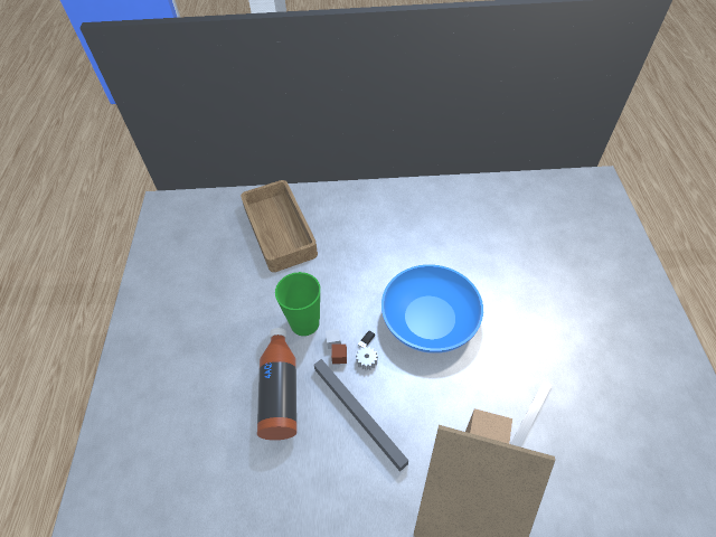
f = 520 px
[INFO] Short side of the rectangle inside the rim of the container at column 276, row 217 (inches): 3.7 inches
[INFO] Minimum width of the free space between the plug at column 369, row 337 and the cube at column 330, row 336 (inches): 1.2 inches
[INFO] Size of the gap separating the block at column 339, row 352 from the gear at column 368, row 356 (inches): 0.7 inches
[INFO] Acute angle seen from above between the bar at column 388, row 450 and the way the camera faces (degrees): 37°
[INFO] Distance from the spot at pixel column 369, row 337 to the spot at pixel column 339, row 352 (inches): 2.8 inches
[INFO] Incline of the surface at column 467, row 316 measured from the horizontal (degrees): 33°
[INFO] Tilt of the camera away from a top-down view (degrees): 36°
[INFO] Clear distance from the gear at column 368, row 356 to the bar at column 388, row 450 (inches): 1.9 inches
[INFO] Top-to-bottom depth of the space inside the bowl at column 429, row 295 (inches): 1.7 inches
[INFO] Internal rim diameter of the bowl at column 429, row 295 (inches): 7.1 inches
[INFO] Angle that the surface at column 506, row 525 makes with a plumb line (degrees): 33°
